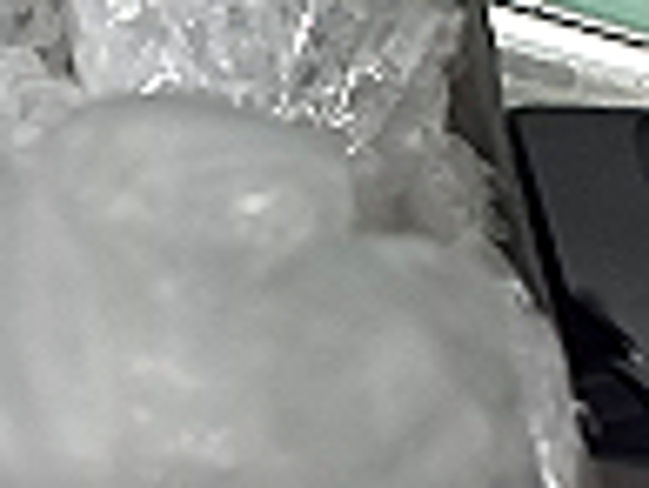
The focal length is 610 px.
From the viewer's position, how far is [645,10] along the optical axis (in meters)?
0.91

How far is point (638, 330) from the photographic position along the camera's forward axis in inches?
21.42

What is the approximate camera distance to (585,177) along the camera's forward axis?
0.57 m

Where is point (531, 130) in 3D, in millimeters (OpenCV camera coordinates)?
(198, -108, 567)

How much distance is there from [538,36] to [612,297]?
51.2 centimetres

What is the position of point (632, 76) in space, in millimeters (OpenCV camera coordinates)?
(502, -273, 963)

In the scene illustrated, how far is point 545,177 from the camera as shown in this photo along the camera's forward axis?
0.56m

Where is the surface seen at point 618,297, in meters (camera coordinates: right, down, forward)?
(0.272, 0.050, 0.547)

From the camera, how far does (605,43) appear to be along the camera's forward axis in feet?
3.06

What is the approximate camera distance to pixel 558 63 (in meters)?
0.92

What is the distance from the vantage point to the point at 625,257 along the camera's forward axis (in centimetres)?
56.1

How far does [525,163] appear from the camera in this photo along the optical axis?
567 mm

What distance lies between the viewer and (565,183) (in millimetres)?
563
